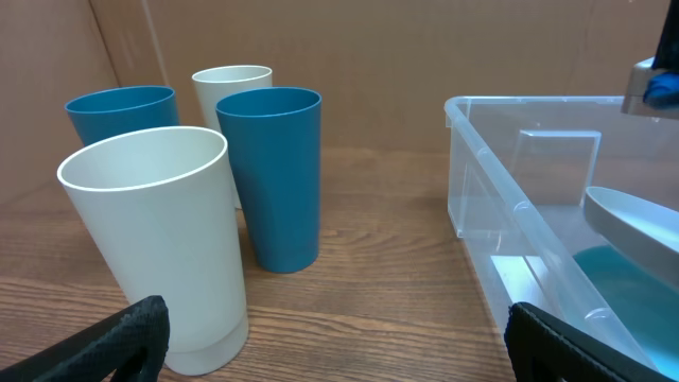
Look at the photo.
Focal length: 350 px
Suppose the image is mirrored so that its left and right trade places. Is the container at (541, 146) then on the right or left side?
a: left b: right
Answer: a
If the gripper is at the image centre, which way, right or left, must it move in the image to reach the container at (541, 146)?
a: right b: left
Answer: a
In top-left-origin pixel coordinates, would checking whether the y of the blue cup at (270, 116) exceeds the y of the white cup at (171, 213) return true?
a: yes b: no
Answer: b
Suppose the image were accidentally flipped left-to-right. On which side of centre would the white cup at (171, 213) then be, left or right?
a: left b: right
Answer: b
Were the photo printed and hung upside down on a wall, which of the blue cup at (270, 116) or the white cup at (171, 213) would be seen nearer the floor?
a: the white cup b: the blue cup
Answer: b
